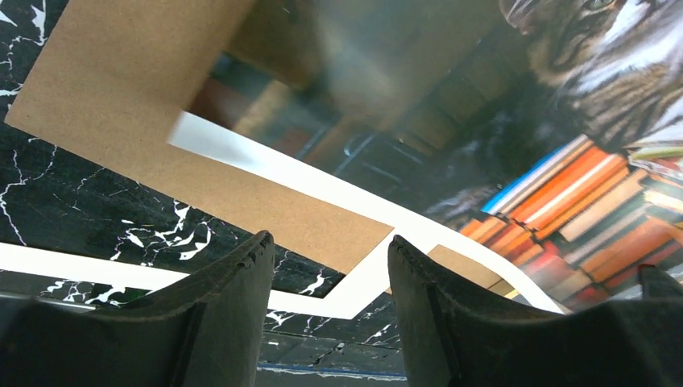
The camera is separated from the point at (x=505, y=132) by 21 cm.
The camera sees the point at (x=618, y=202) at a depth of 30 cm.
Seen from the camera, the point at (x=116, y=176) lies at a depth of 18 cm.
The point at (x=218, y=358) has a depth from the camera of 8 cm.
